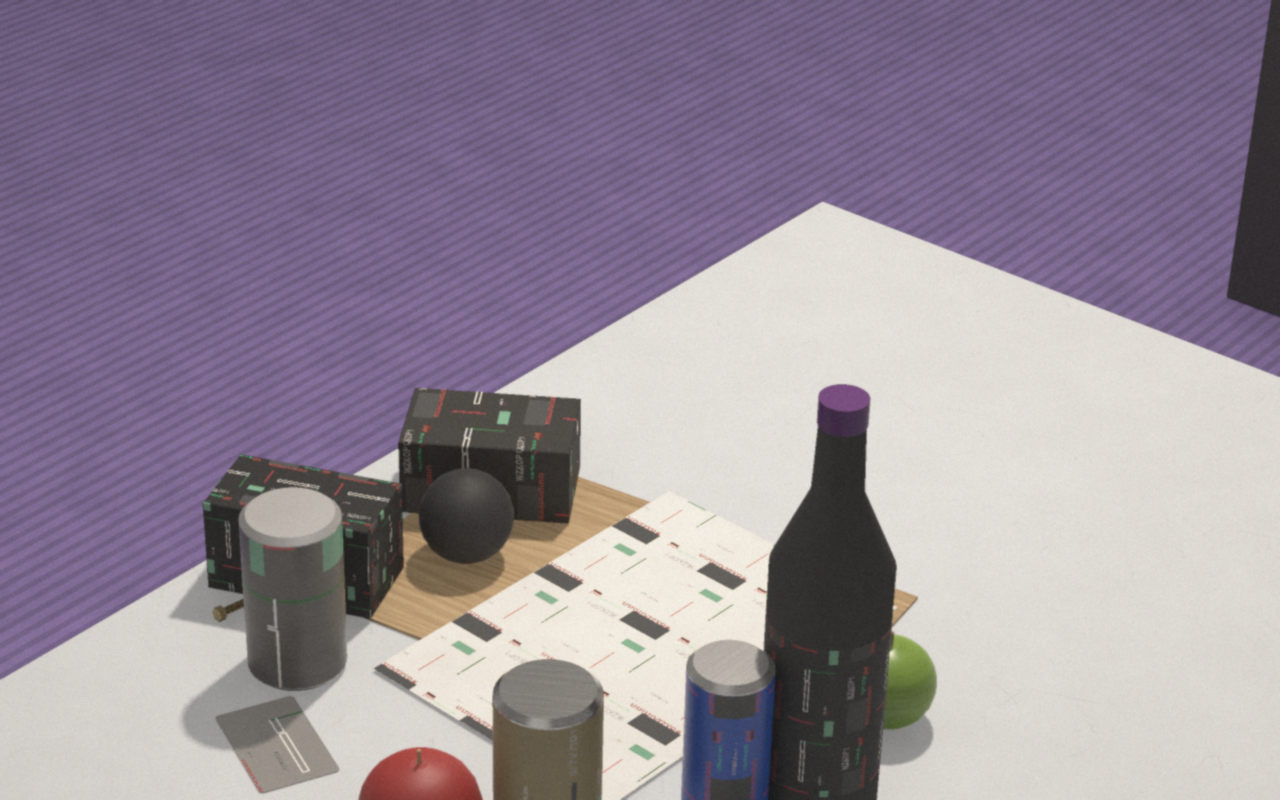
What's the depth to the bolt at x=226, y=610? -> Depth: 1.92 m.
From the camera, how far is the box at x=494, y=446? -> The camera is 2.00 m from the box at x=494, y=446.
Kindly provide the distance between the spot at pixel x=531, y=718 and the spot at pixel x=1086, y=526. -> I get 0.57 m.
